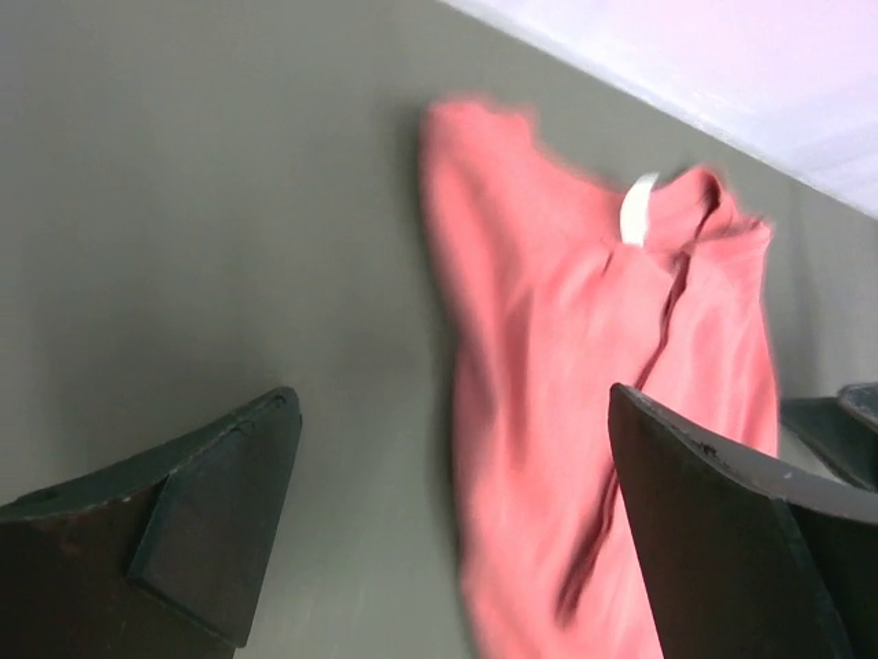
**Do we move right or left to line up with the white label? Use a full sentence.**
In this image, the white label sits on the gripper's right.

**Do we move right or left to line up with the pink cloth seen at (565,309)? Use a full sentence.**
Relative to my fingers, the pink cloth is on my right.

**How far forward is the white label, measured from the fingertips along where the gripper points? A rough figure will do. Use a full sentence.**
The along-axis distance from the fingertips to the white label works out to 129 millimetres.

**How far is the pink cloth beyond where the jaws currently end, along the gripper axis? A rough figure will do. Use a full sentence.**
The pink cloth lies ahead of the gripper tips, along the gripper axis, by 60 millimetres.

